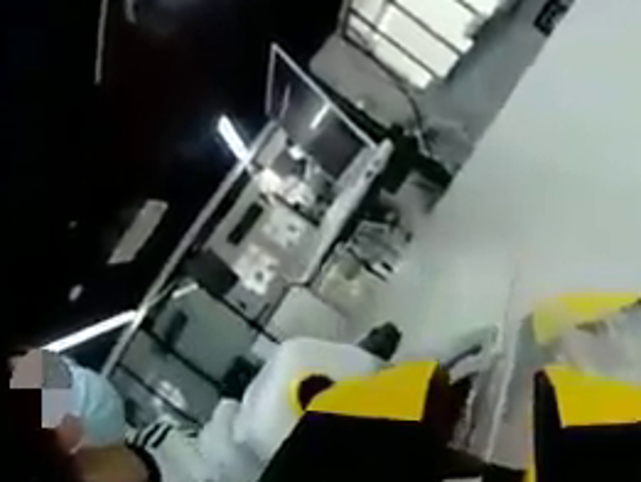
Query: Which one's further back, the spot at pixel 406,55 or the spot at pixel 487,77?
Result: the spot at pixel 406,55
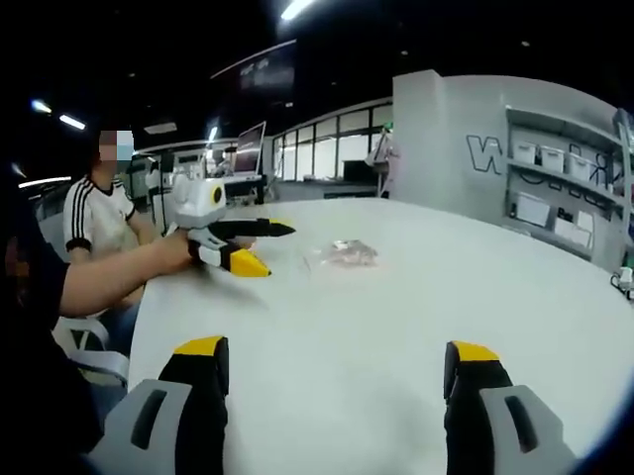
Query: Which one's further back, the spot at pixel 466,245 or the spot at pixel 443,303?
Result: the spot at pixel 466,245
